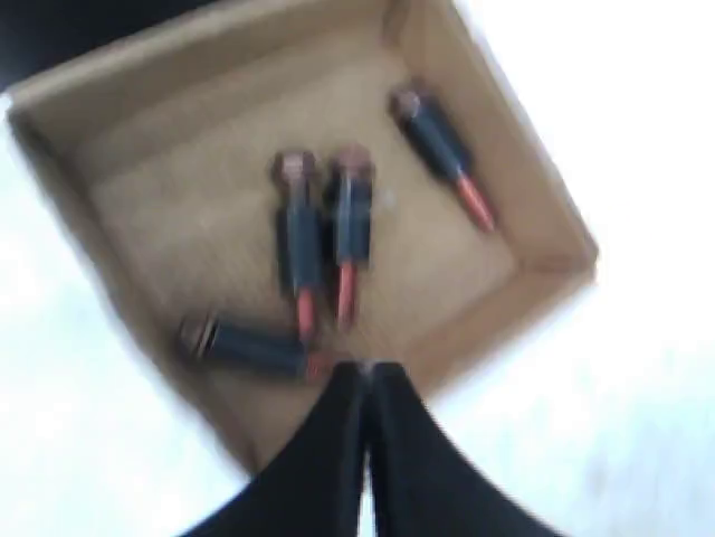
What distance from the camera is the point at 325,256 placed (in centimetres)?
22.0

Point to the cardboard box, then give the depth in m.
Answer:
(223, 50), 0.207 m

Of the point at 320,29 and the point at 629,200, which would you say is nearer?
the point at 320,29

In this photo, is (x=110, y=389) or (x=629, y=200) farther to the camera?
(x=629, y=200)

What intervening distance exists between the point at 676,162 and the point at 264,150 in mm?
215

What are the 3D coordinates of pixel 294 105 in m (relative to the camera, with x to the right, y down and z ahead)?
(-0.027, -0.057, 0.229)

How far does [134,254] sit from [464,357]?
12.7 cm

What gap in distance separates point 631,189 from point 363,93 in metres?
0.146

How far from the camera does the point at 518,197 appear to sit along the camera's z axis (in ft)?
0.782

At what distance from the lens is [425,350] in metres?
0.221

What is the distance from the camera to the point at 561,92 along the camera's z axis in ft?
0.895

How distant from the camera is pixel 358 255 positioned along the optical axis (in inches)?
8.51

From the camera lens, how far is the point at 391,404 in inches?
3.69

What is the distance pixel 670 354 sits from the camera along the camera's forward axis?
0.276 metres

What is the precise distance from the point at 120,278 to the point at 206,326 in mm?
33

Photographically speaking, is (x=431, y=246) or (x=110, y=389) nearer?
(x=110, y=389)

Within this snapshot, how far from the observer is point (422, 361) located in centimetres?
21.4

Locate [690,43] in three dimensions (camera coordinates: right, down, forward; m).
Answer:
(0.182, -0.110, 0.304)
